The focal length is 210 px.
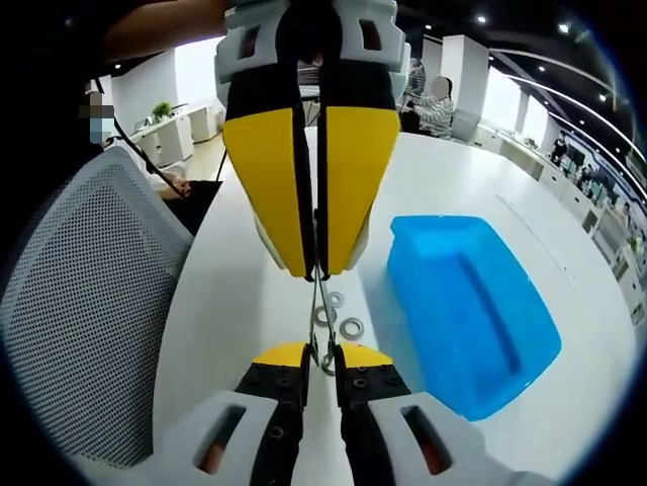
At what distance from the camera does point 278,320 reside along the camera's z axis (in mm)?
161

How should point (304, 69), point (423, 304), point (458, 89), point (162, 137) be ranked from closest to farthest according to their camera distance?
point (423, 304) → point (304, 69) → point (162, 137) → point (458, 89)

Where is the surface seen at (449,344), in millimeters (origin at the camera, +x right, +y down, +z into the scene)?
(72, 57, 99)

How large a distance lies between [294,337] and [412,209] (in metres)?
0.236

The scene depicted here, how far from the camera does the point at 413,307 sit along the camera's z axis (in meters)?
0.149

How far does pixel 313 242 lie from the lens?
61mm

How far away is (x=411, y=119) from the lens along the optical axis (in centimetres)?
188.4

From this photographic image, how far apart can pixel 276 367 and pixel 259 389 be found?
0.059 feet

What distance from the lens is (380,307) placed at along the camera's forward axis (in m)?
0.173

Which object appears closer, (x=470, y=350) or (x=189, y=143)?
(x=470, y=350)

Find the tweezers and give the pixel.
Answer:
[316,303]

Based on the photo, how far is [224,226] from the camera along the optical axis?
0.245 metres

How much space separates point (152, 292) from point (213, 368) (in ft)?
0.374

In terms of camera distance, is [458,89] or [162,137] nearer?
[162,137]

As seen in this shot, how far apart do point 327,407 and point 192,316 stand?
5.25 inches

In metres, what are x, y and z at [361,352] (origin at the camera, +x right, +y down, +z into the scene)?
(0.018, 0.052, 0.095)

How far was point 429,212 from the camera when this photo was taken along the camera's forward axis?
0.284 m

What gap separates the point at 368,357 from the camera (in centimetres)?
8.9

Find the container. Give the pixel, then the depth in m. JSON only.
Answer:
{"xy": [425, 334], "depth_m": 0.130}
